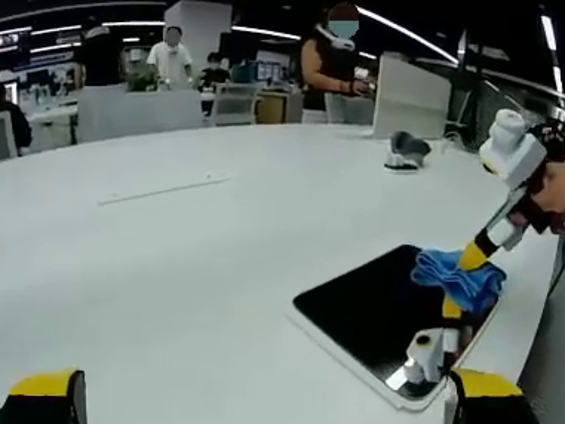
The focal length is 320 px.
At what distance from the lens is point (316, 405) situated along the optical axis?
0.667ft

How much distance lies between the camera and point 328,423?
0.619 feet

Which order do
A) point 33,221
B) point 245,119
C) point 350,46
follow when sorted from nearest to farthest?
1. point 33,221
2. point 350,46
3. point 245,119

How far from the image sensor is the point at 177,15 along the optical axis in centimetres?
409.7

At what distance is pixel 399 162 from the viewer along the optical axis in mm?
859

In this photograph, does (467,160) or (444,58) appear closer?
(467,160)

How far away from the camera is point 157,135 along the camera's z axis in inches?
44.58

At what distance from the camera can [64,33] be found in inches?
136.78

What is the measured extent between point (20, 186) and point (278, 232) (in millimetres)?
706

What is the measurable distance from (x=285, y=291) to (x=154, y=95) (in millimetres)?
1123

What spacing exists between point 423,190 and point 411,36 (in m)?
5.390

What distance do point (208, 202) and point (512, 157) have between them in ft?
1.549

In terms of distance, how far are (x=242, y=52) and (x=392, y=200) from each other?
13.520 feet

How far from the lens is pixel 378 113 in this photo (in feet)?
4.118

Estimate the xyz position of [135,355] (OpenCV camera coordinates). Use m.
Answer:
(-0.126, 0.120, 0.228)

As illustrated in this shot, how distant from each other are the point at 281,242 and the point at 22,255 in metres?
0.385

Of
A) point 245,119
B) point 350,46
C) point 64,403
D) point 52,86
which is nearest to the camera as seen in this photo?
point 64,403

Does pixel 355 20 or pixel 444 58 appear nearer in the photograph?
pixel 355 20

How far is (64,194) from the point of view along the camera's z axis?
1.822 ft

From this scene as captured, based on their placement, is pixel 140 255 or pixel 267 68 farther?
pixel 267 68

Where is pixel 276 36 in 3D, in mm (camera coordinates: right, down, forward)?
(-55, -3146, 4985)

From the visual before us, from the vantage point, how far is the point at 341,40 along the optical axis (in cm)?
160.6

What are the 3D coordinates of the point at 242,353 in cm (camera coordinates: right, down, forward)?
(-3.3, 12.0, 24.6)
